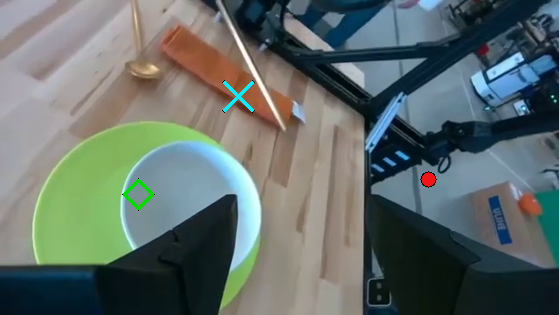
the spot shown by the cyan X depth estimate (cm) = 48
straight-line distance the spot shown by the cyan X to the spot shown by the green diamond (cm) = 25
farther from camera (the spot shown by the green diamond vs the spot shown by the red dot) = spot shown by the red dot
